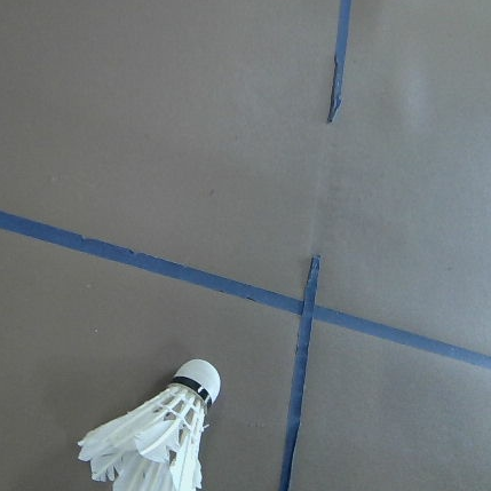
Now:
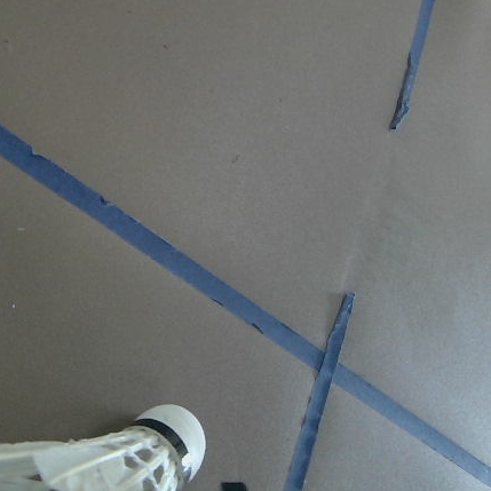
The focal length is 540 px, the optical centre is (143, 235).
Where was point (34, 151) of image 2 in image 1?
[84, 237]
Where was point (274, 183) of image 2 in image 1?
[243, 198]
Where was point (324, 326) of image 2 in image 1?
[300, 284]
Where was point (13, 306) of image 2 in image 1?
[96, 330]
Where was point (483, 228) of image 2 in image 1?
[424, 168]
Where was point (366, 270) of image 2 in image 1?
[326, 235]
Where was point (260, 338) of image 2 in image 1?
[254, 305]
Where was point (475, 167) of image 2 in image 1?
[410, 122]
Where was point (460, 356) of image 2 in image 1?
[417, 273]
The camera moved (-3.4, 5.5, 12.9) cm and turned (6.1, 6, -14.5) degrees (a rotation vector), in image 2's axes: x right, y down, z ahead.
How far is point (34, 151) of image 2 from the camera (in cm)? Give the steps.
Match in image 1: (84, 237)
Lens distortion: small
Without the rotation = (84, 237) rotated by (-6.1, -6, 14.5) degrees = (20, 272)
Shift in y = 272 − 151 = 121 px
Pixels from centre = 272 − 235 = 37 px
Depth = (focal length × move down − pixels from centre × move ahead) / shift = (540 × 5.5 − 37 × 12.9) / 121 = (2970 − 477.3) / 121 = 2492.7 / 121 = 20.6 cm
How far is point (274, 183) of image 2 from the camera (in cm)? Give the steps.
Match in image 1: (243, 198)
Lens distortion: small
Without the rotation = (243, 198) rotated by (-6.1, -6, 14.5) degrees = (185, 274)
Shift in y = 274 − 183 = 91 px
Pixels from centre = 274 − 235 = 39 px
Depth = (focal length × move down − pixels from centre × move ahead) / shift = (540 × 5.5 − 39 × 12.9) / 91 = (2970 − 503.1) / 91 = 2466.9 / 91 = 27.1 cm
